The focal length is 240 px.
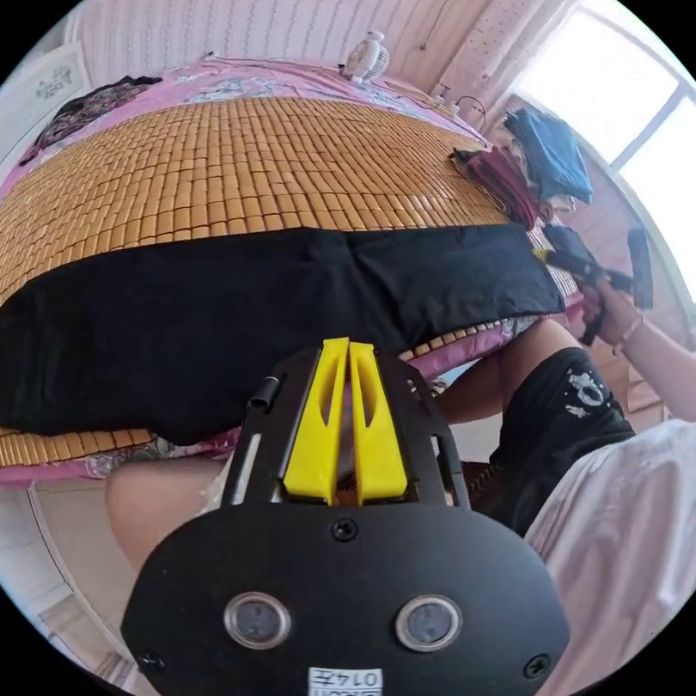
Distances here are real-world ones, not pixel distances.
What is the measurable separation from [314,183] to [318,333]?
307 mm

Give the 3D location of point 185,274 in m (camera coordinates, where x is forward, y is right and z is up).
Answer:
(0.250, -0.201, 0.089)

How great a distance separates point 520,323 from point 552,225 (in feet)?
1.88

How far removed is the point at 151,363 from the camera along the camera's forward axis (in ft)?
0.68

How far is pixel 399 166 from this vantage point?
48.7 cm

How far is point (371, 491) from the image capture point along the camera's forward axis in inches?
2.42

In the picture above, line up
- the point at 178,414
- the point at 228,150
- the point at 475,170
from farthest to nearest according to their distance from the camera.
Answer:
the point at 475,170 > the point at 228,150 > the point at 178,414

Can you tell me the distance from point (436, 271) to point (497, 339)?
201 mm

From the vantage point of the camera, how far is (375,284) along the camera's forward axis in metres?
0.32

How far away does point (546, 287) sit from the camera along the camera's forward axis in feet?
1.56

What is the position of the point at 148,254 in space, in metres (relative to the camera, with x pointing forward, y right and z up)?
(0.241, -0.267, 0.121)

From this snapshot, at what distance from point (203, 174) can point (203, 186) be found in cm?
4.3

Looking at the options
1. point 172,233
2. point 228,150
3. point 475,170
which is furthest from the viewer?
point 475,170

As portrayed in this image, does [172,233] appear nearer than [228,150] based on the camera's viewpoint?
Yes

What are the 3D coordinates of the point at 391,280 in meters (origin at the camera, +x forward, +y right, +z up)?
(0.329, 0.061, 0.095)

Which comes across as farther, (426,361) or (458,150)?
(458,150)

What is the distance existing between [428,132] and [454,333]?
0.89m

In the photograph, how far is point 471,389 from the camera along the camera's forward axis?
22.89 inches

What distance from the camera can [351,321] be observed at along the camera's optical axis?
0.954ft

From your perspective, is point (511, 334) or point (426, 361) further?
point (511, 334)

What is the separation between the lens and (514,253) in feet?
1.55

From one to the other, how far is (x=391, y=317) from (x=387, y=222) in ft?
0.65

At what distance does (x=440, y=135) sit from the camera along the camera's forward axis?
0.70 metres
